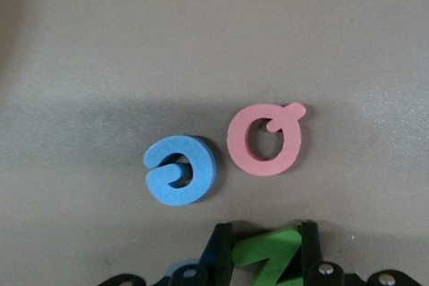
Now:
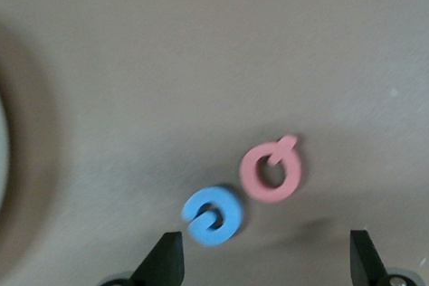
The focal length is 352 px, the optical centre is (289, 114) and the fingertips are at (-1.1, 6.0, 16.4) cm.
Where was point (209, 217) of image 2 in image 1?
[175, 171]
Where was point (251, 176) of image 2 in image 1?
[239, 137]
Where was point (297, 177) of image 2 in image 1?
[293, 156]
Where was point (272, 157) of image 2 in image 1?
[271, 123]
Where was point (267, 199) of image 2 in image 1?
[251, 170]
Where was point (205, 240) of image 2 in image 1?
[163, 196]
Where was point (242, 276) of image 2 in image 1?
[193, 250]
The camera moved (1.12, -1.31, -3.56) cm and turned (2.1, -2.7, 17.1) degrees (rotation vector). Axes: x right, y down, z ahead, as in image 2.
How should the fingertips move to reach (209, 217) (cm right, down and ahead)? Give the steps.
Same point in image 1: (175, 171)
Lens distortion: small
Corrected for the turn = (175, 171) rotated by (-2.1, 2.7, -17.1) degrees = (215, 212)
Parallax in x = 215 - 209 = 6 px, too small to triangulate
Depth: about 19.6 cm
Right of the camera = (x - centre x) * depth / focal length = (209 - 289) * 19.6 / 352 = -4.5 cm
Down from the camera = (y - centre y) * depth / focal length = (217 - 114) * 19.6 / 352 = 5.7 cm
From the fingertips = (right, down, depth) - fingertips = (-4.5, 5.7, 19.6) - (-1.1, 6.0, 16.4) = (-3.4, -0.3, 3.2) cm
Is that point where the fingertips would close? no
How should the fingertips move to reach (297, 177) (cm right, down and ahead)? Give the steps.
Same point in image 1: (293, 156)
Lens distortion: small
Corrected for the turn = (293, 156) rotated by (-2.1, 2.7, -17.1) degrees = (324, 164)
Parallax in x = 324 - 297 = 27 px
Pixels from centre = 324 - 289 = 35 px
Depth = (focal length * move right - pixels from centre * move ahead) / parallax = (352 * 1.12 - 35 * (-3.56)) / 27 = (394.24 - (-124.6)) / 27 = 518.84 / 27 = 19.2 cm
Right of the camera = (x - centre x) * depth / focal length = (297 - 289) * 19.2 / 352 = 0.4 cm
Down from the camera = (y - centre y) * depth / focal length = (177 - 114) * 19.2 / 352 = 3.4 cm
From the fingertips = (right, down, depth) - fingertips = (0.4, 3.4, 19.2) - (-1.1, 6.0, 16.4) = (1.5, -2.6, 2.8) cm
Is that point where the fingertips would close? no
